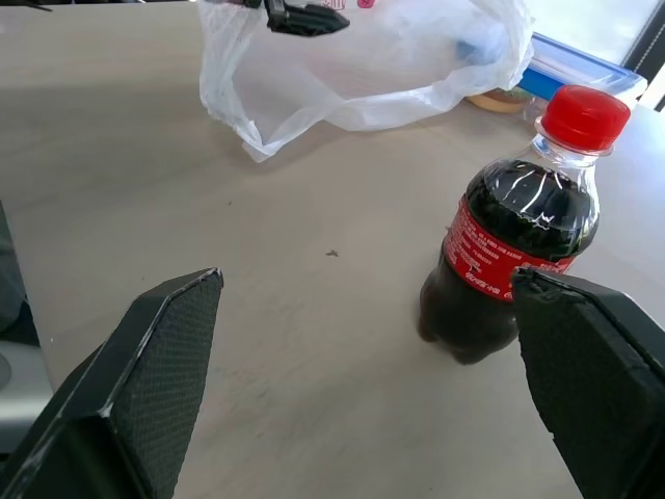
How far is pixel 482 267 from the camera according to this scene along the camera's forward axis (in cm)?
19.6

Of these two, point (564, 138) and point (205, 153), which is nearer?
point (564, 138)

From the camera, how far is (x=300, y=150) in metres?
0.365

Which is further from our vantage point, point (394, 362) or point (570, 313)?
point (394, 362)

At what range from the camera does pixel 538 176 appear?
17.8cm

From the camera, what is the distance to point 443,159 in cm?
38.9

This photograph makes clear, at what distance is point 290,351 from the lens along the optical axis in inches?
8.71

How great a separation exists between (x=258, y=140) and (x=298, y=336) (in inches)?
7.30

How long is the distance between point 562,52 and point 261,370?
51.6cm

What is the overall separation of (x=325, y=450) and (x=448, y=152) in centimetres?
31.1

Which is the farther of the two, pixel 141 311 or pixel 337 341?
pixel 337 341

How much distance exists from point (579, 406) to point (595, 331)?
0.049 feet

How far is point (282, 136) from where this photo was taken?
0.359 meters

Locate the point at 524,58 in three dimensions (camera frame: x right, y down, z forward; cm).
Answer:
(19.5, -18.5, 39.6)

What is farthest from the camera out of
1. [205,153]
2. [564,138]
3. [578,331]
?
[205,153]

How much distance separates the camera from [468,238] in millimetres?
198

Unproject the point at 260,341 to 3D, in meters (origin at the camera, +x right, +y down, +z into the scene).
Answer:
(-0.036, 0.051, 0.224)

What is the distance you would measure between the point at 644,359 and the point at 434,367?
167 mm

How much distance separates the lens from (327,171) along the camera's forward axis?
348 mm

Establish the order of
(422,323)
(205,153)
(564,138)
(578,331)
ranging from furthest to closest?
1. (205,153)
2. (422,323)
3. (564,138)
4. (578,331)

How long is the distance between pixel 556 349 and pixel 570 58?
52.9cm

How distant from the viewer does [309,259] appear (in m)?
0.274

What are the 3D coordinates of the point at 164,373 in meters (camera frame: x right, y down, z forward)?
(-0.027, 0.021, 0.068)
